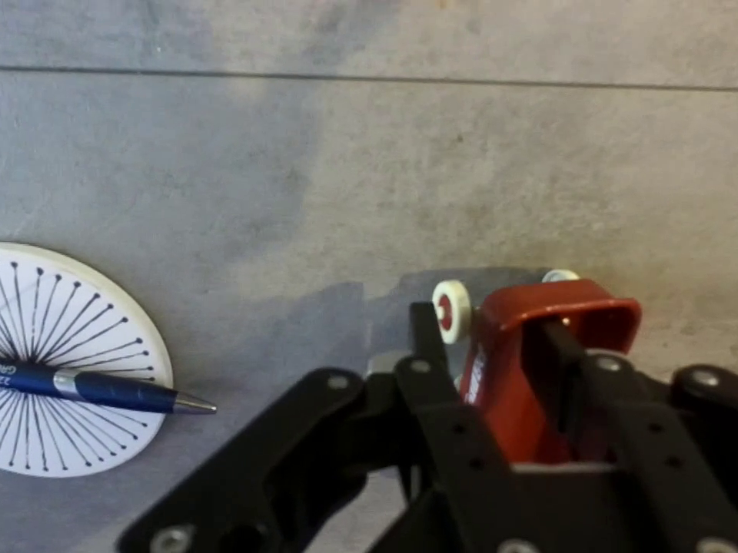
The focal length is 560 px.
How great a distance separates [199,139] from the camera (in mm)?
187

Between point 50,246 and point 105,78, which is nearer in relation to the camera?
point 105,78

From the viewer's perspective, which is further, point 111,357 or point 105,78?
point 111,357

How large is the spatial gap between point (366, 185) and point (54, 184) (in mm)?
106

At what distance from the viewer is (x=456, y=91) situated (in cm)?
18.0

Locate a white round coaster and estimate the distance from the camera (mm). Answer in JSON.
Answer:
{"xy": [112, 322], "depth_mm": 209}

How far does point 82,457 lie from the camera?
0.782 feet

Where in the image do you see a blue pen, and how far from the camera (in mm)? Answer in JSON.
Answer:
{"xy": [36, 375], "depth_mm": 208}

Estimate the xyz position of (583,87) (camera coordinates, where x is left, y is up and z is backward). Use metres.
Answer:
(-0.069, 0.060, -0.180)

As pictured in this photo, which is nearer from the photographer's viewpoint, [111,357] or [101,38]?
[101,38]

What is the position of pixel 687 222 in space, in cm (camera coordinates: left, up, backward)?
(-11.4, 1.9, -20.1)

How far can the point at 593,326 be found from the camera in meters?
0.179

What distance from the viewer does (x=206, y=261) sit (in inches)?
8.17

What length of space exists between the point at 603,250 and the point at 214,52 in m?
0.149

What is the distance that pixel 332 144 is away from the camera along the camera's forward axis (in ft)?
0.617

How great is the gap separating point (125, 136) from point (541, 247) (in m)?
0.149

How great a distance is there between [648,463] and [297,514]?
6.0cm

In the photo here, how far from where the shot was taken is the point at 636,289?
21.4cm

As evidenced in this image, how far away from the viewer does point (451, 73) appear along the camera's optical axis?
0.178 m
